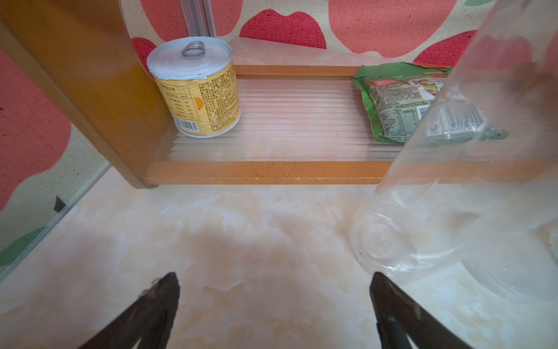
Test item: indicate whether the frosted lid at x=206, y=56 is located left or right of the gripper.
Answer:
left
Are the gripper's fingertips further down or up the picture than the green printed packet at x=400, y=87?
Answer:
down
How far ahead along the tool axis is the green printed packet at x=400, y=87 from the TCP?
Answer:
17.4 centimetres
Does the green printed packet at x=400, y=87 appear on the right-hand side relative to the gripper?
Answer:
yes
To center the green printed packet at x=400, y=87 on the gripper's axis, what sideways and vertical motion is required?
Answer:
right 14.1 centimetres, up 6.7 centimetres
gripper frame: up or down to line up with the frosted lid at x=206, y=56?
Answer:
up
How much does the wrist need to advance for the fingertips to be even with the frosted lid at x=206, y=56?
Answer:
14.1 centimetres
